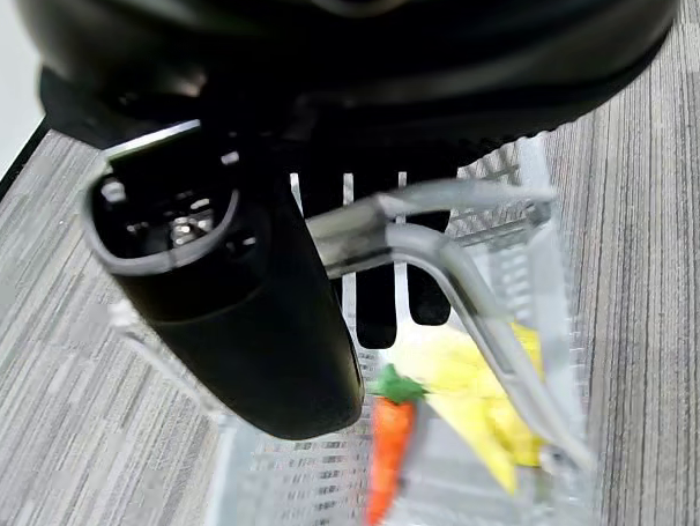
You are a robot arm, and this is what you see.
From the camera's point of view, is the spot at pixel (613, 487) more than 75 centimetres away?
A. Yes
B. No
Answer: B.
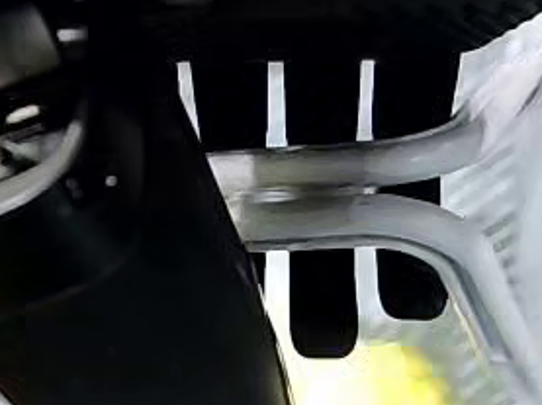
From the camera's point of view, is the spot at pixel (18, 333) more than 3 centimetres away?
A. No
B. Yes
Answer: B.
